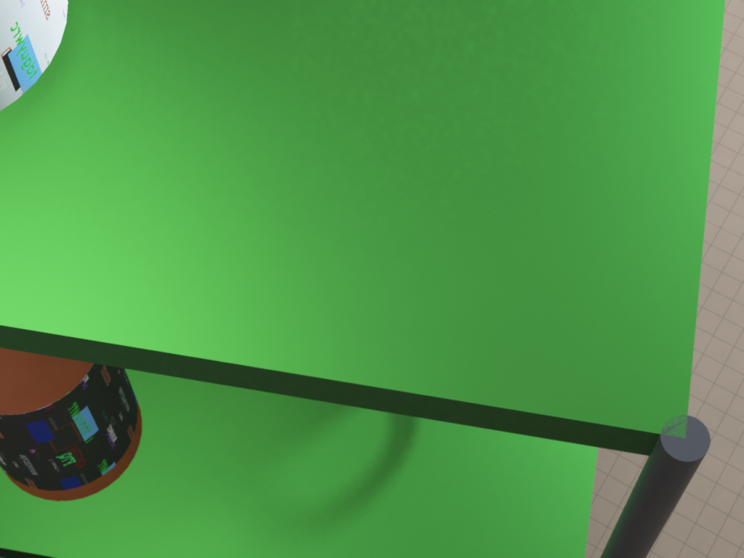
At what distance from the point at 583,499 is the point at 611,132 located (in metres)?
0.26

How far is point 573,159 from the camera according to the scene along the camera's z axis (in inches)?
17.19

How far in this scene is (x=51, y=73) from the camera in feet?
1.48

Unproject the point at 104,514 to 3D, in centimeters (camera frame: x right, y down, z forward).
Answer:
(-12.0, 10.6, 66.0)

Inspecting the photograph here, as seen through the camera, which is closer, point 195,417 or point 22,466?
point 22,466

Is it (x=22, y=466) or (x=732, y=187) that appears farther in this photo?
(x=732, y=187)

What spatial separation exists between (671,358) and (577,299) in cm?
3.1

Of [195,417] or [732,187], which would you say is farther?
[732,187]

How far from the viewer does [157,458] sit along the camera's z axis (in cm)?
67.1

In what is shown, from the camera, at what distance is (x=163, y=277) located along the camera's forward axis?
420 mm

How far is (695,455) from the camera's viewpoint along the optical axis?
1.296 ft

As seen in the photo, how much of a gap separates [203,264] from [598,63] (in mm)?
137

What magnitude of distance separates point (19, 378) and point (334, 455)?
17.4cm

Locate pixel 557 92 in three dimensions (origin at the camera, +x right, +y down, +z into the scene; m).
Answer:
(0.057, -0.057, 0.447)

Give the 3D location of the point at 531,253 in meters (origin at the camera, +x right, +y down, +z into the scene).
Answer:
(0.046, -0.007, 0.423)

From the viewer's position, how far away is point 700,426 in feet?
1.31

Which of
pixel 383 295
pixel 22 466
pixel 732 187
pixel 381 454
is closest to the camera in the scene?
pixel 383 295

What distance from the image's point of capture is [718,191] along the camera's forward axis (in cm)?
75.2

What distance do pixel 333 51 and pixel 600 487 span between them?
306 mm

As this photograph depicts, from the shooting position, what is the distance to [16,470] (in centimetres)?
63.2

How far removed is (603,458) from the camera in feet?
2.26

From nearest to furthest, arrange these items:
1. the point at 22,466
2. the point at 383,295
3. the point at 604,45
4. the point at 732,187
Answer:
1. the point at 383,295
2. the point at 604,45
3. the point at 22,466
4. the point at 732,187

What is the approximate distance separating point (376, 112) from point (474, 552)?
272mm
